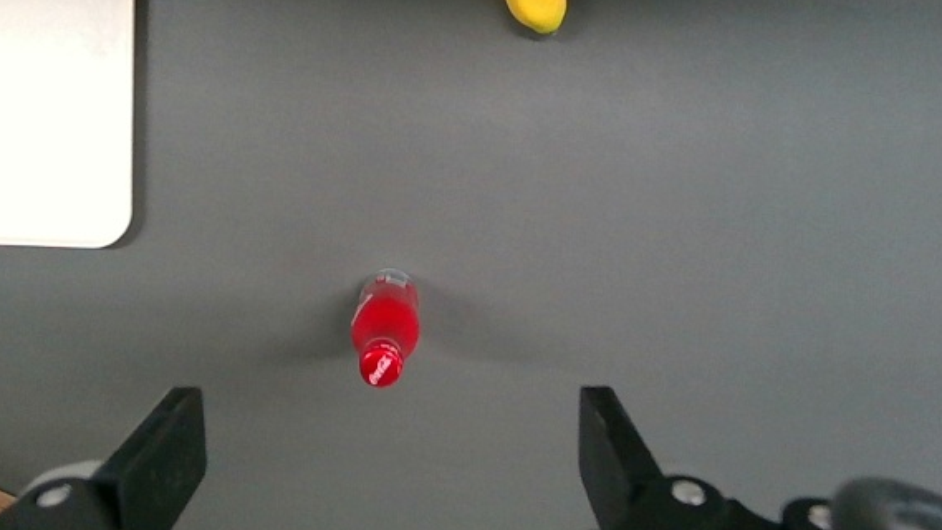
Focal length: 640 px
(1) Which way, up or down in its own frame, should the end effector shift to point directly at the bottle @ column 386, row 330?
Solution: Down.
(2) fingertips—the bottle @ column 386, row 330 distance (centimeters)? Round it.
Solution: 30 centimeters.
